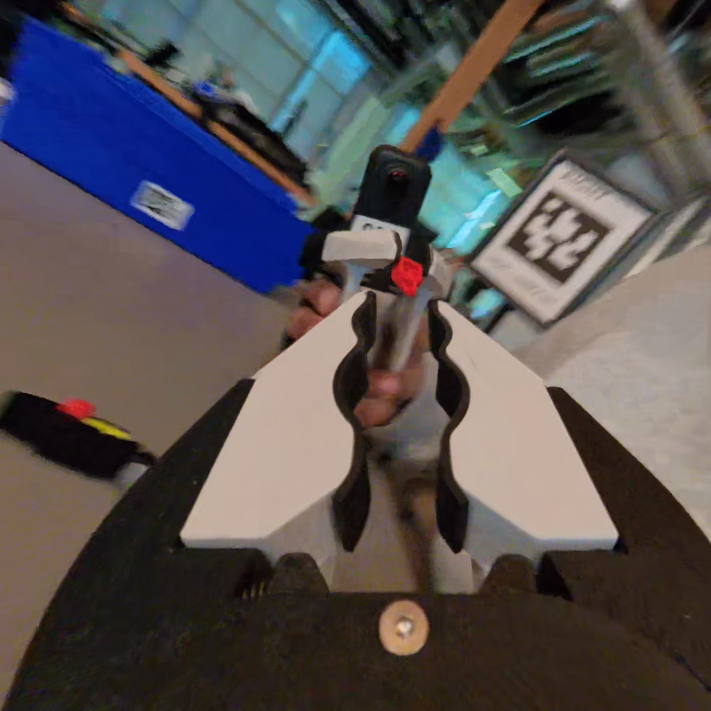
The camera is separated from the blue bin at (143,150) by 420 millimetres.
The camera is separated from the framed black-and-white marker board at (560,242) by 764 millimetres.
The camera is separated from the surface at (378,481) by 325 millimetres.
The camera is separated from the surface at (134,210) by 449 millimetres.
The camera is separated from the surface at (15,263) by 272 millimetres.
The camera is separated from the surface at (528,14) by 2455 millimetres.
